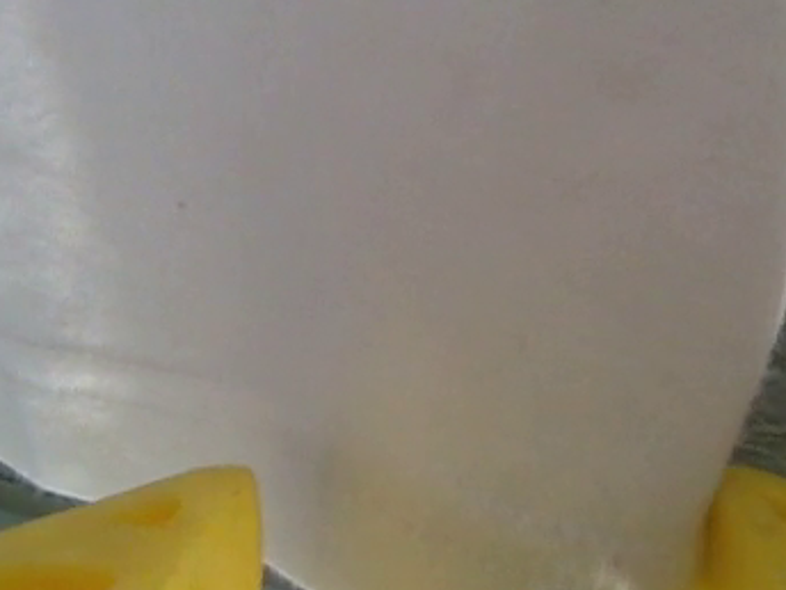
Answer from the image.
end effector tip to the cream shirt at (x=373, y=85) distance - 2 in
